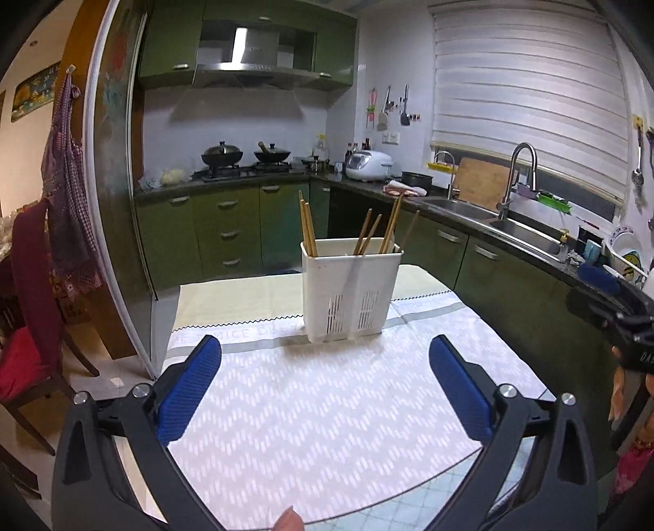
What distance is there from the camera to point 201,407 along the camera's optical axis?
0.270 meters

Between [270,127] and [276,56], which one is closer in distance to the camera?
[276,56]

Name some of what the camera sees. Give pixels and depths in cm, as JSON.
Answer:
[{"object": "patterned cloth", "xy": [327, 416], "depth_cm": 28.0}, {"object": "white utensil holder", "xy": [351, 290], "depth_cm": 36.1}]

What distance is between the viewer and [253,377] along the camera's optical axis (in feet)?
1.080

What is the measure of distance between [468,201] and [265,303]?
1.332 meters

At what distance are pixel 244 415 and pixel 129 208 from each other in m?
1.554

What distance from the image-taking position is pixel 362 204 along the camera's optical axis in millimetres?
1386

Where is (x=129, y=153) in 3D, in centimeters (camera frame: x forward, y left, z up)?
(110.0, 122.9, 72.8)

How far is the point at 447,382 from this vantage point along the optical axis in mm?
88

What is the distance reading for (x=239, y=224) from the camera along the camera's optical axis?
1.693 m

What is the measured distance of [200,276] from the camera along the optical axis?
5.593 feet

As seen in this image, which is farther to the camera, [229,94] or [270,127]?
[270,127]

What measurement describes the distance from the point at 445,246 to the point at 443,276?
5.36 inches

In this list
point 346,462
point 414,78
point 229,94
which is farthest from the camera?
point 229,94

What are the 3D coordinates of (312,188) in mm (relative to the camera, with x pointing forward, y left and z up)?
(1816, 93, 598)

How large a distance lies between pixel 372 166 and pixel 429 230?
714 mm

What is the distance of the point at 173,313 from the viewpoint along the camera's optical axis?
1.480 metres

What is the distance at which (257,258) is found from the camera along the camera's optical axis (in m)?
1.898
